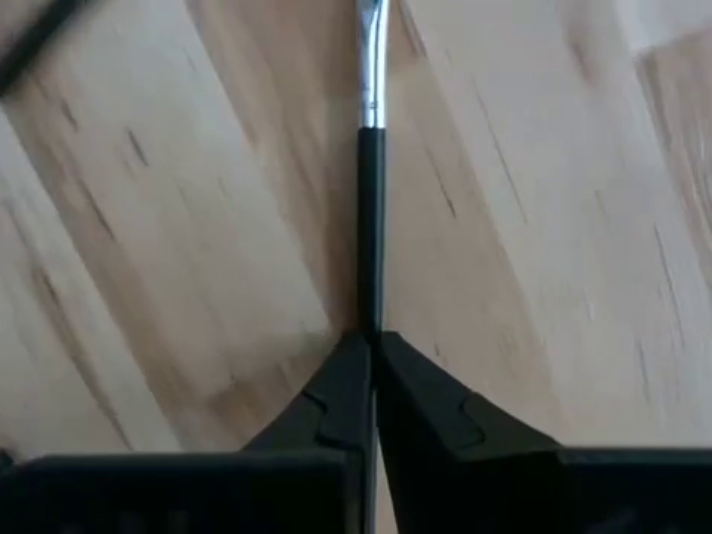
<question>What depth does the camera see the brush near (370,163) at?
1. 26 mm 2. 104 mm 3. 52 mm</question>
<answer>2</answer>
<question>How far does the camera sit from the spot at (674,74)?
1. 219 mm 2. 115 mm</question>
<answer>2</answer>
<question>Depth estimate for the spot at (86,30), please.
1. 198 mm 2. 24 mm 3. 98 mm 4. 49 mm</question>
<answer>3</answer>
<question>From the camera's point of view, which is nearer: the spot at (405,411) or the spot at (85,411)?
1. the spot at (405,411) 2. the spot at (85,411)</question>
<answer>1</answer>
<question>What's the length of the vector from the brush near (370,163) to the spot at (52,276)?
1. 74 mm 2. 125 mm 3. 212 mm</question>
<answer>1</answer>
